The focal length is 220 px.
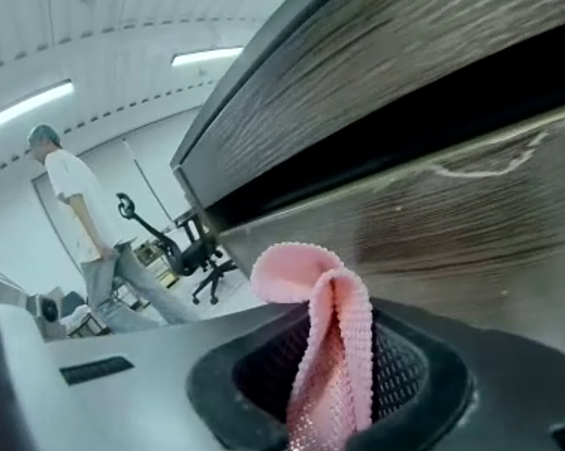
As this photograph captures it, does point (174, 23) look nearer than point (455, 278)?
No

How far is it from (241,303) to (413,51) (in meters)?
1.772

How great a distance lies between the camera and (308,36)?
7.7 cm

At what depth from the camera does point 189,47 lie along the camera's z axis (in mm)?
2615

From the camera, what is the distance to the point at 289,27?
0.079 meters

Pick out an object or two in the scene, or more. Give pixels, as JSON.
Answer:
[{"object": "pink cloth", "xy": [302, 275]}, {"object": "cabinet door", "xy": [558, 205]}]

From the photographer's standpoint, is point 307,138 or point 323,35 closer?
point 323,35

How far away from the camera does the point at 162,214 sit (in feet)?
12.990

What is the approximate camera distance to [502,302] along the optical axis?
0.090 meters

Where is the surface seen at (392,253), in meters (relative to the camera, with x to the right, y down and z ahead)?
(0.061, 0.017, 0.120)

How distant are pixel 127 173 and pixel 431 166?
4.598 m

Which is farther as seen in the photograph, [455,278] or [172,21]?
[172,21]

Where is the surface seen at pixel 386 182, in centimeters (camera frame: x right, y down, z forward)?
(4.8, -1.9, 9.7)

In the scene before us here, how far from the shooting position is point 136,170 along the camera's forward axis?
3.738 m

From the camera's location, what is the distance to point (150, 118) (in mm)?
3736

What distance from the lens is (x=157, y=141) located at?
3.912m

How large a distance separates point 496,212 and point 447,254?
3.4cm

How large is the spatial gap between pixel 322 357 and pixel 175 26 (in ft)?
11.475
